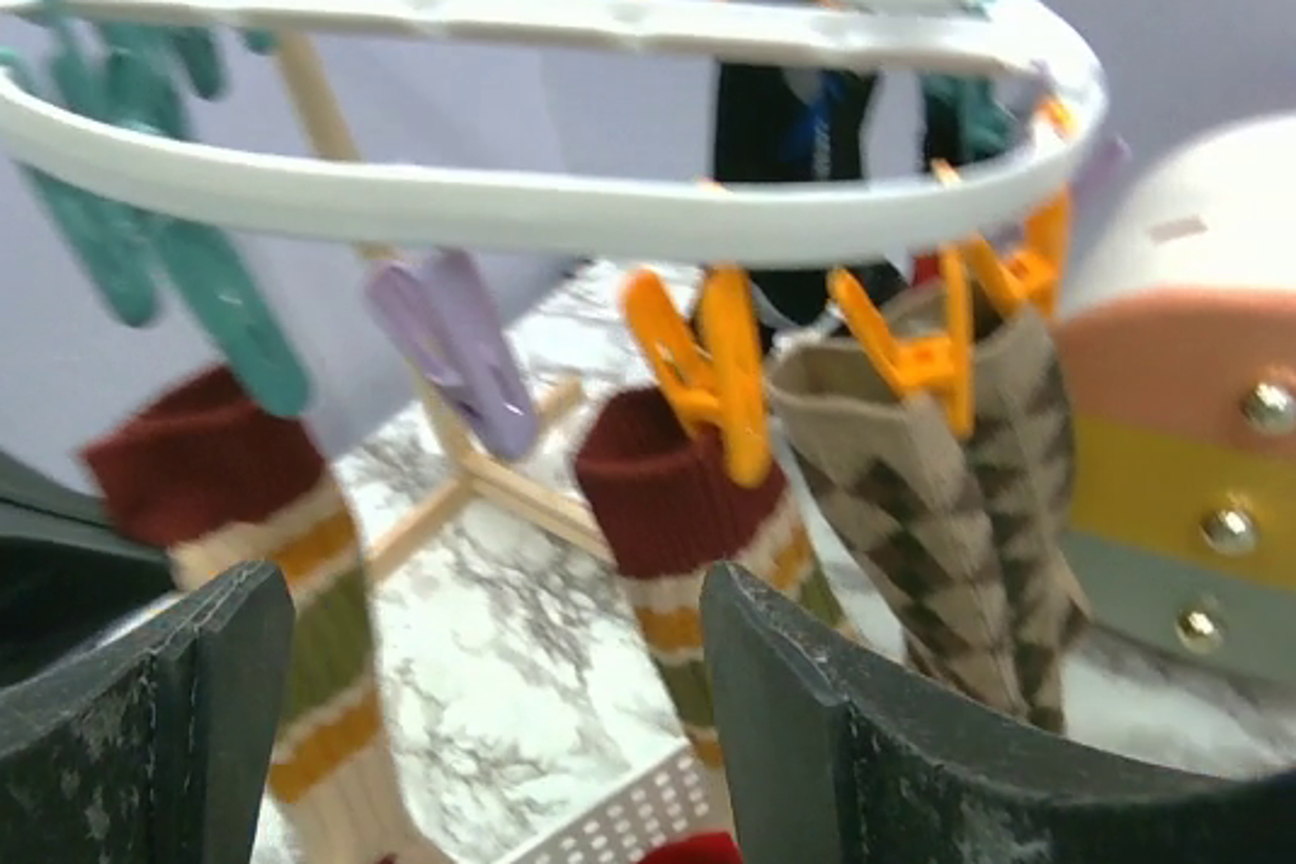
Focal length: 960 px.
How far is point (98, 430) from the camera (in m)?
0.789
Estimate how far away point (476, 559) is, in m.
0.752
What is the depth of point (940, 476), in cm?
25.4
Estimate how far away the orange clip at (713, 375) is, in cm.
21.9
